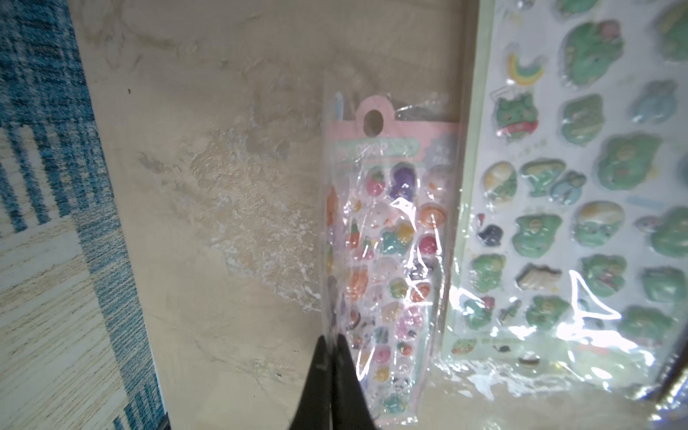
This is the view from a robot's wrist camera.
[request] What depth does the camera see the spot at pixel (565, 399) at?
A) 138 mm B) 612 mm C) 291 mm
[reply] A) 138 mm
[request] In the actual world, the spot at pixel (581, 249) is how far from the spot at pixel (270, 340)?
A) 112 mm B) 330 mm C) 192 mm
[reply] C) 192 mm
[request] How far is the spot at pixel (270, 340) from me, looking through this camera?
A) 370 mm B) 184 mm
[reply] B) 184 mm
